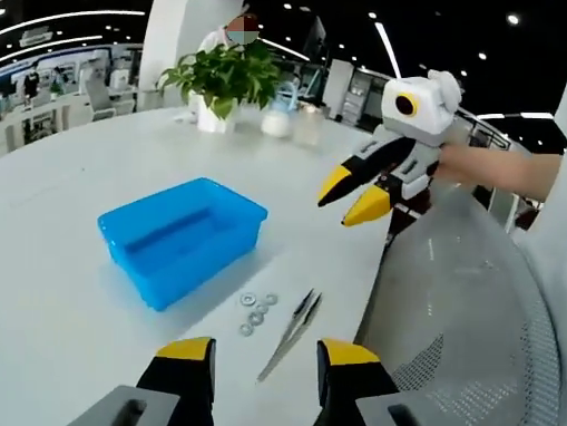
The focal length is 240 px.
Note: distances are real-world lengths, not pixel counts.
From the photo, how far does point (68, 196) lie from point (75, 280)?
219mm

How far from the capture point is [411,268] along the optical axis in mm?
291

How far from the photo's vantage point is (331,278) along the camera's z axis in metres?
0.283

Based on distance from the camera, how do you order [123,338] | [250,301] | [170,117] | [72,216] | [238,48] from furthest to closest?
[170,117], [238,48], [72,216], [250,301], [123,338]

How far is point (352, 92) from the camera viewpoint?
5.384m

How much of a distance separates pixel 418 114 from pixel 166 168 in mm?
454

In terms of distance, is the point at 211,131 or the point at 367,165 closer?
the point at 367,165

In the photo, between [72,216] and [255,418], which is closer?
[255,418]

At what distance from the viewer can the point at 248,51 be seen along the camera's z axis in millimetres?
597

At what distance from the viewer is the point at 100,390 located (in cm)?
10.3

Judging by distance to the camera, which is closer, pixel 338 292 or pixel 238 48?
pixel 338 292

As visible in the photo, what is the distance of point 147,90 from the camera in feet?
7.929

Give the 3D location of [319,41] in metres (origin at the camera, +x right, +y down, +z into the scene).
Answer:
(0.302, -1.356, 1.487)

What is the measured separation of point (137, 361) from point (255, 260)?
18.0 cm

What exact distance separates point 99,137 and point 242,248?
2.215ft

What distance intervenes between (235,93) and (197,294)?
1.967 ft

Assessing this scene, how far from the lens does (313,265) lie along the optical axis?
0.295 metres

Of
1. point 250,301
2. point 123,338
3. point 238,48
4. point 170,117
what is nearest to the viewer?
point 123,338

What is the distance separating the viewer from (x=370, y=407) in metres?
0.049

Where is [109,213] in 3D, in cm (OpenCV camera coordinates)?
(-19.0, -0.2, 20.7)

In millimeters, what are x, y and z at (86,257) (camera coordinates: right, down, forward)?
(-242, 51, 210)

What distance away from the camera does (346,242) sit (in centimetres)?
35.7

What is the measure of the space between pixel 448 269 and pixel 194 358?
11.04 inches
